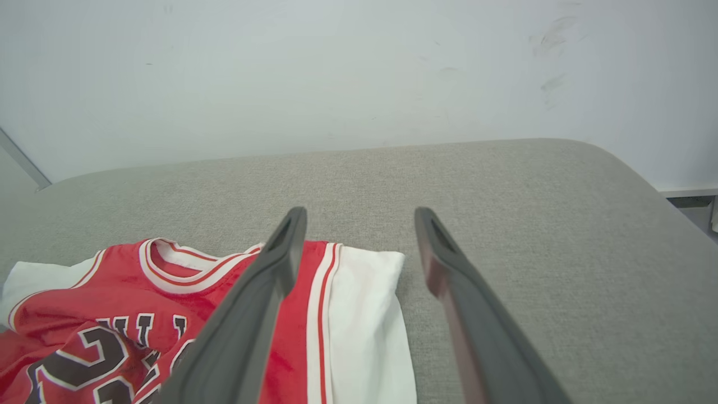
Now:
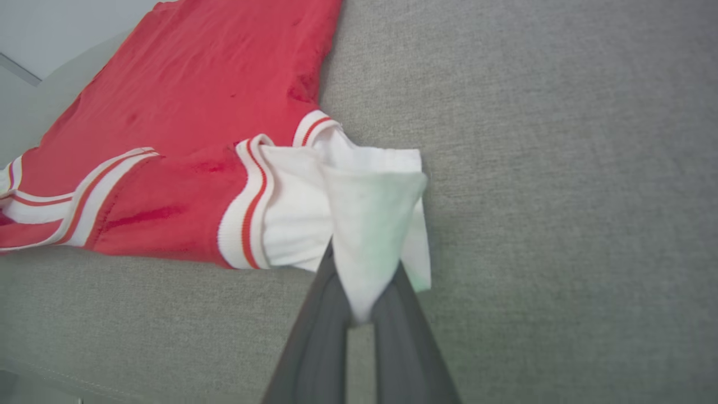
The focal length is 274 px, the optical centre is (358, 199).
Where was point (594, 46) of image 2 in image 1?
[526, 319]
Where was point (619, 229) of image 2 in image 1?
out of view
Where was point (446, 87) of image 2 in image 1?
[424, 336]
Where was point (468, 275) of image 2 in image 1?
out of view
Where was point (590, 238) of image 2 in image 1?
out of view
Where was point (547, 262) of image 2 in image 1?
out of view
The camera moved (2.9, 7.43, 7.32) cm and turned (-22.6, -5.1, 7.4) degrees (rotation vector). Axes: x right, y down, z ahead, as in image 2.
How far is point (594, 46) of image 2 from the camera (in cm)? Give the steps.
Same point in image 1: (526, 319)
Lens distortion: too large to triangulate
Depth ≈ 14.2 cm
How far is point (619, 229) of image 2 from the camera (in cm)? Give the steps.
Same point in image 1: out of view, so can't triangulate
Depth ≈ 10.9 cm
